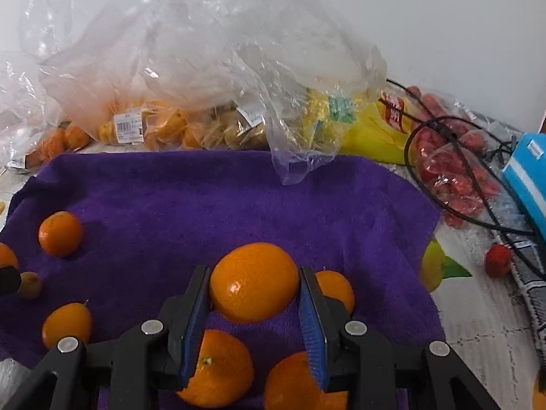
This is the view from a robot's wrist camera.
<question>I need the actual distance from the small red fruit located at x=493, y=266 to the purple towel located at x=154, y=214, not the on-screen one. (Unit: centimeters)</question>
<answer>~29.0 centimetres.</answer>
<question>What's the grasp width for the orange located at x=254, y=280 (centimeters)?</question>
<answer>~3.5 centimetres.</answer>
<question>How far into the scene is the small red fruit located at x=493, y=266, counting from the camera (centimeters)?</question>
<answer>~16.1 centimetres.</answer>
